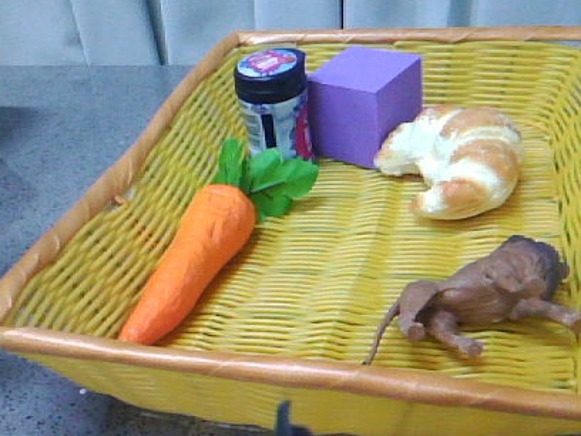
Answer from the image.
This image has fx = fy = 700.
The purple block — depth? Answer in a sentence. From where the picture was taken, the purple block is about 459 millimeters away.
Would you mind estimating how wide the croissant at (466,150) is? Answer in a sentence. The breadth of the croissant at (466,150) is about 95 millimeters.
